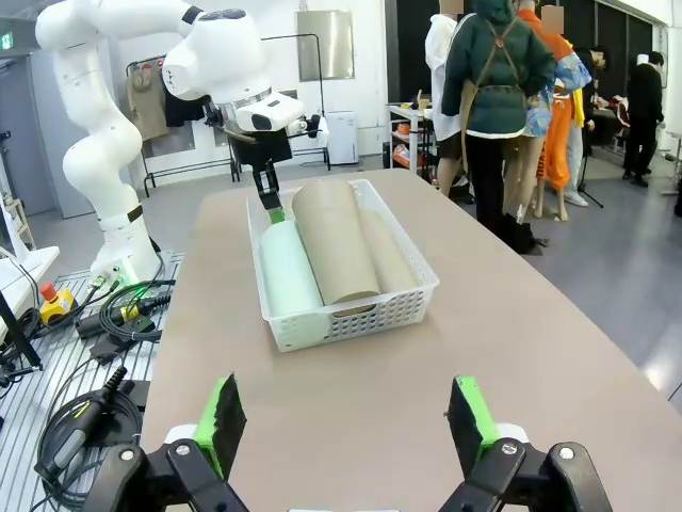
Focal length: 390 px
Please estimate how far the spot at pixel 145,185 lies from the spot at pixel 559,372. (Unit: cm) Return JSON.
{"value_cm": 429}
the depth at the spot at pixel 145,185? (Unit: cm) Return JSON.
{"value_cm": 379}
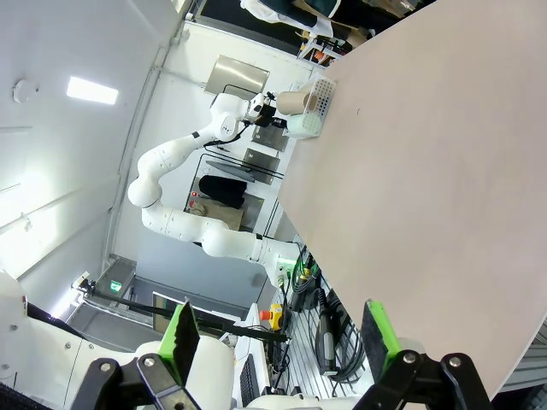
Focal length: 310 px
Please estimate how far the spot at pixel 443,174 lies from the spot at pixel 319,194. (Unit: cm) Return JSON.
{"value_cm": 46}
the depth at the spot at pixel 324,234? (Unit: cm) Return JSON.
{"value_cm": 69}
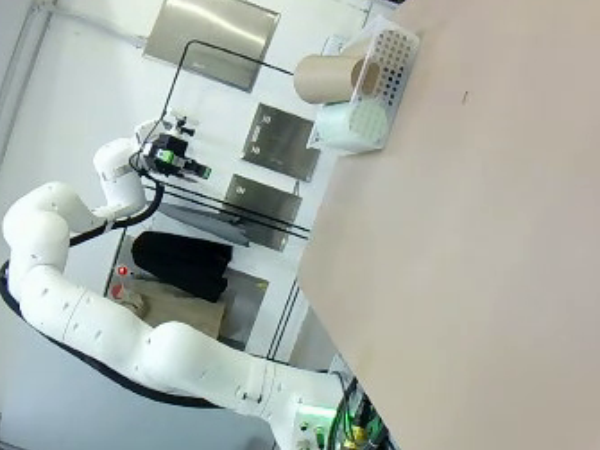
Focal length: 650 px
Please estimate how far the spot at pixel 264,162 lies from the spot at pixel 265,25. (Unit: cm) Return JSON.
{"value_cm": 94}
the depth at the spot at pixel 357,302? (Unit: cm) Return JSON.
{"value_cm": 87}
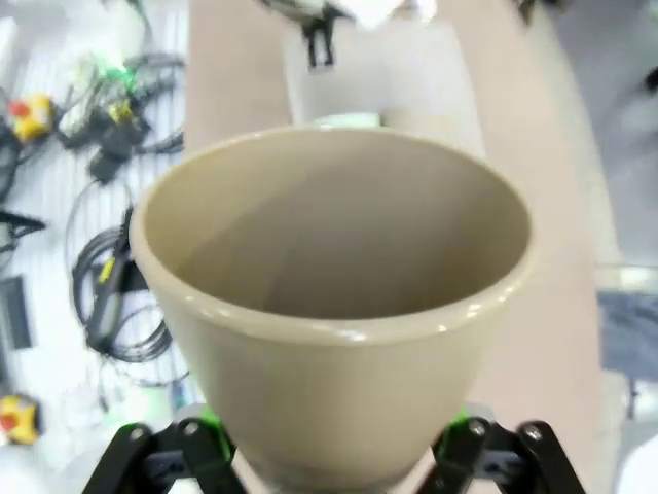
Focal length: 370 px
Please estimate how far the spot at pixel 107,70 lies from the spot at pixel 78,174. (Unit: cm) Return JSON.
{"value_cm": 21}
the depth at the spot at pixel 78,174? (Unit: cm) Return JSON.
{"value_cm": 59}
